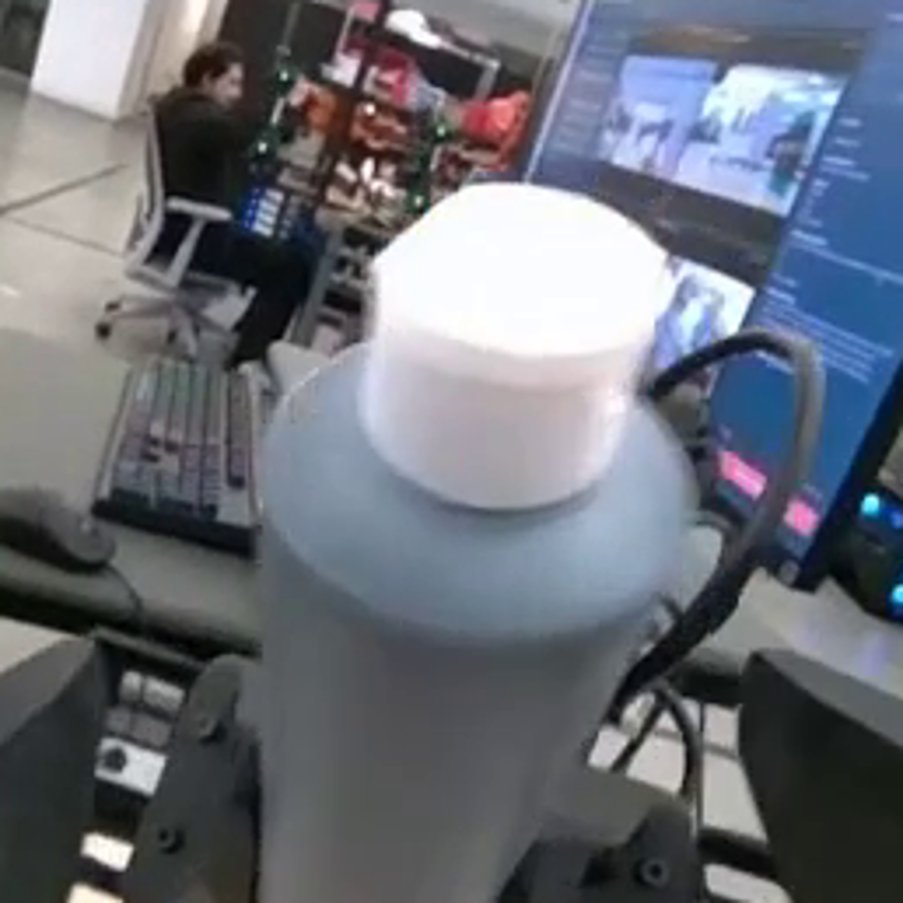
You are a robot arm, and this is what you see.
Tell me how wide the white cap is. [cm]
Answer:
2.7 centimeters
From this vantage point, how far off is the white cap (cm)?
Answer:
11.3 centimeters
